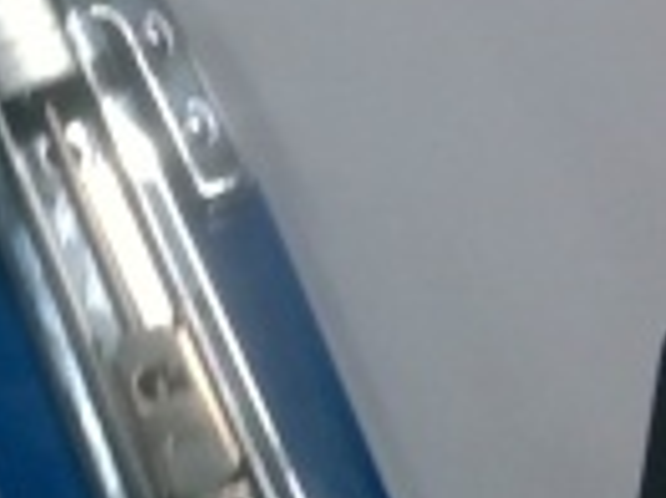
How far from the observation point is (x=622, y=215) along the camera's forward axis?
18.4 centimetres

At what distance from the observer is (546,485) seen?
0.164 meters

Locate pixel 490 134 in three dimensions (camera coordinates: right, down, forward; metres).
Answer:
(0.024, -0.018, 0.188)

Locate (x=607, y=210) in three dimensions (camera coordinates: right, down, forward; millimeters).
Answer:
(42, -5, 185)

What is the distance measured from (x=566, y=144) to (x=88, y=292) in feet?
0.285

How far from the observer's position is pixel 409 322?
172mm

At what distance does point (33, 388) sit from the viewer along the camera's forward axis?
0.491 ft

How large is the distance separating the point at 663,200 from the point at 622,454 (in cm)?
4.3

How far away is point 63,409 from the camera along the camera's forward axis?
14.6 centimetres

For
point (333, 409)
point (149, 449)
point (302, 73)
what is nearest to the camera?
point (149, 449)

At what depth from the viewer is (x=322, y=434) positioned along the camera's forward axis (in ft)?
0.490

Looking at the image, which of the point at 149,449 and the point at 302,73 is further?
the point at 302,73

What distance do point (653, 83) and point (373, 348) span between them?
0.067 metres

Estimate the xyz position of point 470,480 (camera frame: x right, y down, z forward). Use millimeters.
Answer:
(19, 33, 163)

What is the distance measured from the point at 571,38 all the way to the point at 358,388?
2.87 inches

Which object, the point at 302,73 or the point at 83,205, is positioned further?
the point at 302,73

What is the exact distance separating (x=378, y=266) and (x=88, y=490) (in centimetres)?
5.9

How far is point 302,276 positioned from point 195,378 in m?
0.042

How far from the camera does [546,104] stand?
0.629ft

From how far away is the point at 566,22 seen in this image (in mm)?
199

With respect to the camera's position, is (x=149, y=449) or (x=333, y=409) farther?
(x=333, y=409)

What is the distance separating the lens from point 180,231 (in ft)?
0.471

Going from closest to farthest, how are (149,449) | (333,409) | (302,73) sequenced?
1. (149,449)
2. (333,409)
3. (302,73)
